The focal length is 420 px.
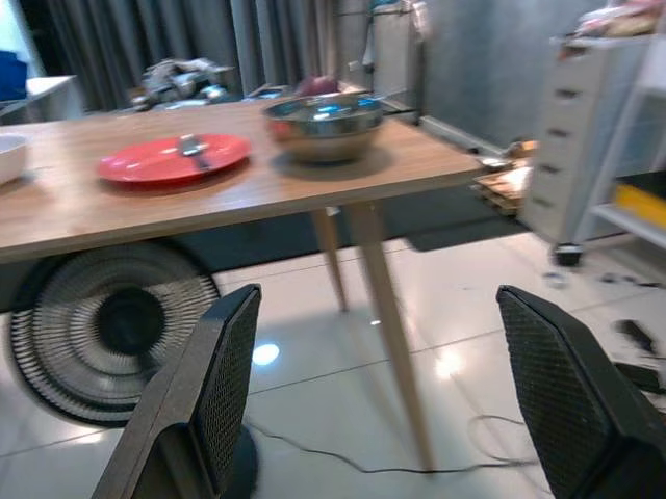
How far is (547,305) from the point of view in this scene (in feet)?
0.308

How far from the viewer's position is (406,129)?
2.229 feet

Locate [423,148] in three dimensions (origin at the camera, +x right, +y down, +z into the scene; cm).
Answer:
(12.7, -13.5, 59.5)

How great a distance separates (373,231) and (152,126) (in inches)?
19.32

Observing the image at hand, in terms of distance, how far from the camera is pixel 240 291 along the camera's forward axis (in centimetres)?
10.9

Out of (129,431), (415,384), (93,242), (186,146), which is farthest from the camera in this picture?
(415,384)

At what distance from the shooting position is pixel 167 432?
0.211ft

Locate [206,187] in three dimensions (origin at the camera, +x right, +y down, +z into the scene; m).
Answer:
(-0.149, -0.066, 0.497)

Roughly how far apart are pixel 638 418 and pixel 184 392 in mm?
73

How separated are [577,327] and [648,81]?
1.543 metres

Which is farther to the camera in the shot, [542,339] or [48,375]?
[48,375]

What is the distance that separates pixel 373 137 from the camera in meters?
0.518

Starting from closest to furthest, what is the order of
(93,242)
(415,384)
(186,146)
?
(93,242) → (186,146) → (415,384)

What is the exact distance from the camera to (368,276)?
66.3 cm

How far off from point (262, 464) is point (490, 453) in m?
0.490

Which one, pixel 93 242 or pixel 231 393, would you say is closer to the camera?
pixel 231 393

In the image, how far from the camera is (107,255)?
64.7cm

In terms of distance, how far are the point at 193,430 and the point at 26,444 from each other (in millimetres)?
1204

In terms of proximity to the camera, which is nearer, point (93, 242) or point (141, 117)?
point (93, 242)

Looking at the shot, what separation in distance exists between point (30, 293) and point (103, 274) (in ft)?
0.322

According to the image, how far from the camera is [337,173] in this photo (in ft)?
1.681

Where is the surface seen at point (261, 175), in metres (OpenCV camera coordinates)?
(-0.089, -0.085, 0.526)

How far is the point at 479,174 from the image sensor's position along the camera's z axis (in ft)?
1.700
